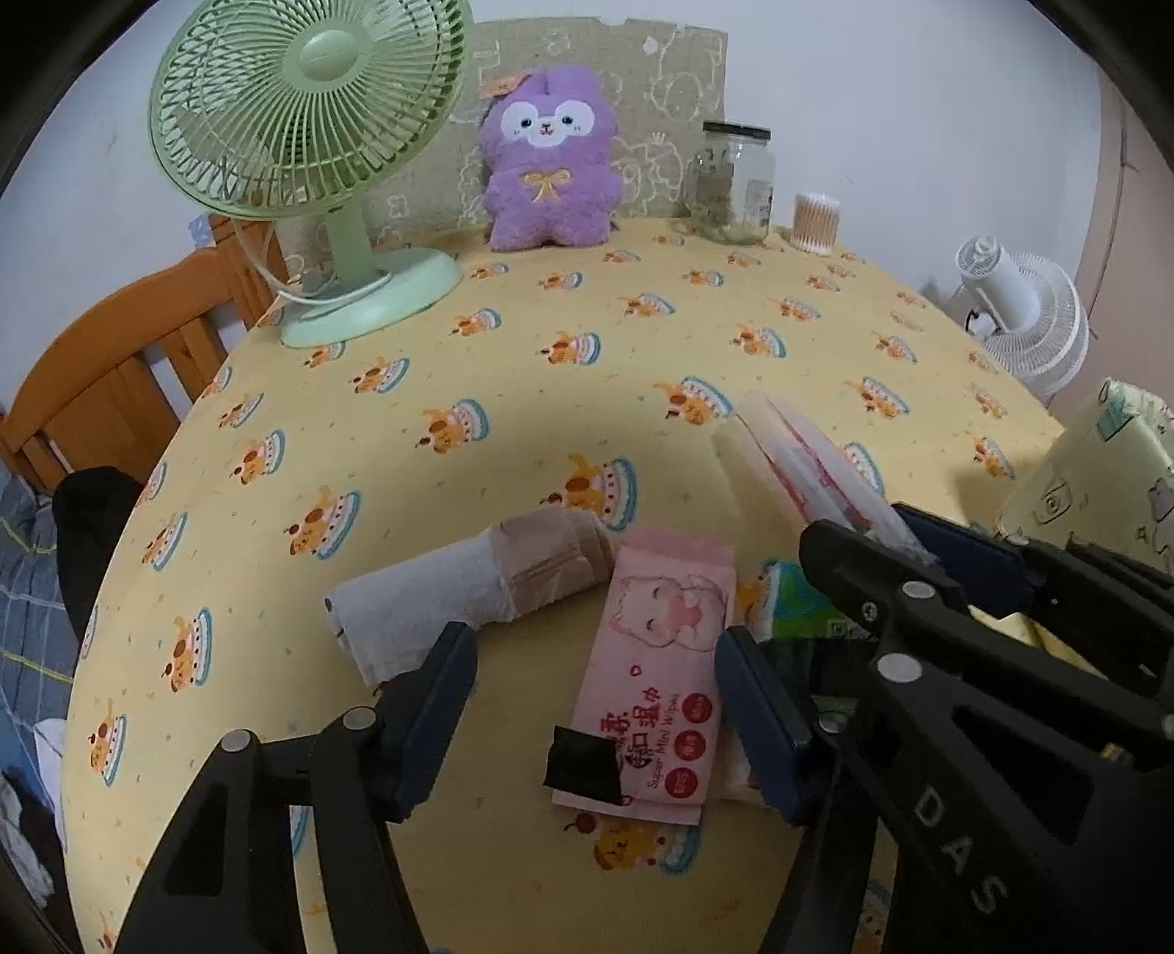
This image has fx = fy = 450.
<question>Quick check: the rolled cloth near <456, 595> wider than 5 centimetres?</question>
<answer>No.</answer>
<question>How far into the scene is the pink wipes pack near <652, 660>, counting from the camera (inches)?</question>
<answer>Approximately 4.8 inches.</answer>
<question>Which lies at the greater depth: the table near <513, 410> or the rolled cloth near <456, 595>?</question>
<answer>The table sits farther back.</answer>
